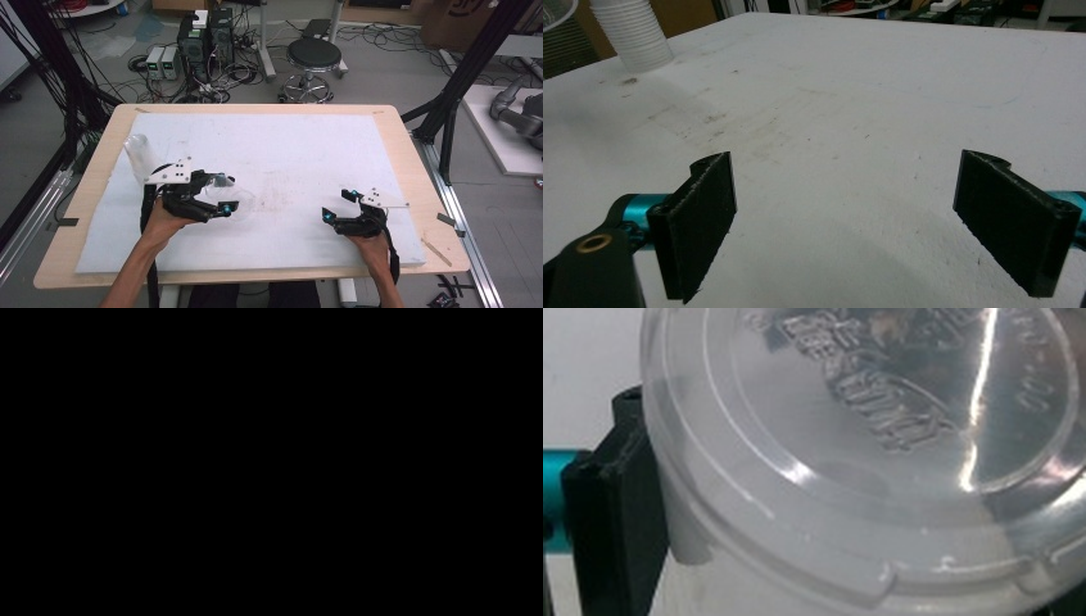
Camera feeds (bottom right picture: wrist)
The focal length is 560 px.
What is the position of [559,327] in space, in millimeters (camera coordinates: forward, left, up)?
(454, 218, 116)

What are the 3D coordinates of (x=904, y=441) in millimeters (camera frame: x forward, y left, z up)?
(77, -12, 3)

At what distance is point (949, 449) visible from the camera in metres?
0.08

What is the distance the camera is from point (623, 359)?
428 millimetres

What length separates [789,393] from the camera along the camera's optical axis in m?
0.08

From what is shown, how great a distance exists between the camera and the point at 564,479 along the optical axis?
0.07 meters

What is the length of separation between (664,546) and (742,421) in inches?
1.17

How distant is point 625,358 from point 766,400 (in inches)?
15.32

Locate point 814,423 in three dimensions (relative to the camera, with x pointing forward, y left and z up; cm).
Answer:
(7.7, 0.0, 0.5)

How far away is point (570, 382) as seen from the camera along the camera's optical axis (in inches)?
15.34

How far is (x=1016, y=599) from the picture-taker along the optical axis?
0.07 meters

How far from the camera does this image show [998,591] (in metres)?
0.07

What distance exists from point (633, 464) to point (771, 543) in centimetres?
2.4

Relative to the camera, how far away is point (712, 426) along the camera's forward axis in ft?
0.25

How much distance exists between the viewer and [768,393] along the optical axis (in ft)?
0.25

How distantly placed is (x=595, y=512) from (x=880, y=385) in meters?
0.04
